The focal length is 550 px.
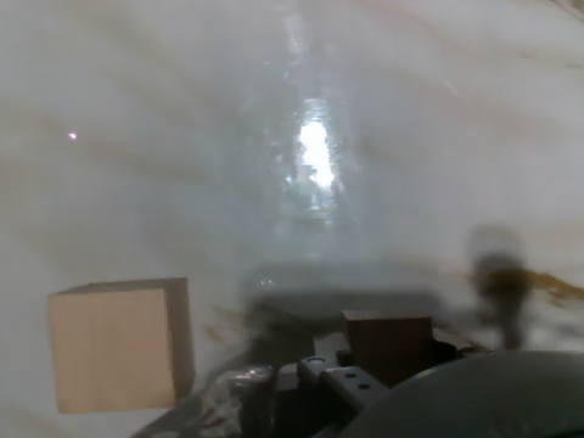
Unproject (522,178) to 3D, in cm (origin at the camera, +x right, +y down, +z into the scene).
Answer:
(11.6, -2.0, 27.9)

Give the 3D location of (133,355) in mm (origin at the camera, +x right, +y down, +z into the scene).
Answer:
(-66, 57, 228)

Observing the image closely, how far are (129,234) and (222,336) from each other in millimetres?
69

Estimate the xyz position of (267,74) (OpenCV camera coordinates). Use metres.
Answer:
(-0.013, -0.073, 0.278)

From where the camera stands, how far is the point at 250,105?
0.278 meters

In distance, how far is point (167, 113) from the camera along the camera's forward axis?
0.277 m

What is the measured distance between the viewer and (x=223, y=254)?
0.276 metres

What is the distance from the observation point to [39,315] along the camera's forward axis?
0.275 metres

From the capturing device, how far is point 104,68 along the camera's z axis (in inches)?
10.91

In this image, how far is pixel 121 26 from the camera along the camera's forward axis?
0.278 metres

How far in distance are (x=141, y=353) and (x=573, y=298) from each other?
0.688ft

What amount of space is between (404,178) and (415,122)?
0.094ft

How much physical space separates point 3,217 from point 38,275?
0.034 m

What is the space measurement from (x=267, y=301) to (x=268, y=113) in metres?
0.094

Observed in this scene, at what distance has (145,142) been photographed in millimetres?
277

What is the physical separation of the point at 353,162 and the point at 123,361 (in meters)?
0.143

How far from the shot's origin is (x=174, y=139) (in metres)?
0.277

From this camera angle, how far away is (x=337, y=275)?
277 mm
